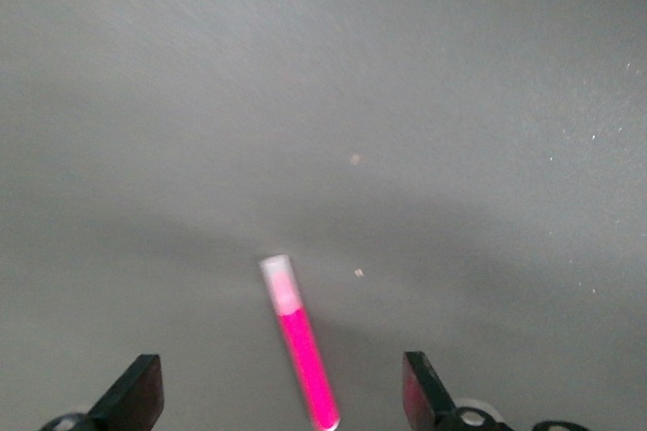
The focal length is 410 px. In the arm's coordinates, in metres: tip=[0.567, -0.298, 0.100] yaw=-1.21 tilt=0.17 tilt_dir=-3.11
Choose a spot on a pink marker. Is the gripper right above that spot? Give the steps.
Pink marker: pixel (277, 269)
Spot straight below the gripper: (302, 279)
Gap right in the picture ≈ -0.015 m
Gap up in the picture ≈ 0.008 m
Picture right, in the arm's axes = (cos(yaw), sin(yaw)) = (cos(-1.21), sin(-1.21)) = (0.353, -0.936)
Picture up, in the arm's axes = (-sin(yaw), cos(yaw)) = (0.936, 0.353)
Move = gap right · picture right + gap up · picture up = -0.015 · (0.353, -0.936) + 0.008 · (0.936, 0.353) = (0.002, 0.017) m
Goal = tip + move = (0.567, -0.298) + (0.002, 0.017) = (0.569, -0.281) m
Distance to move = √(0.002² + 0.017²) = 0.017 m
Lined up (within 0.02 m)? 0.017 < 0.02, so yes
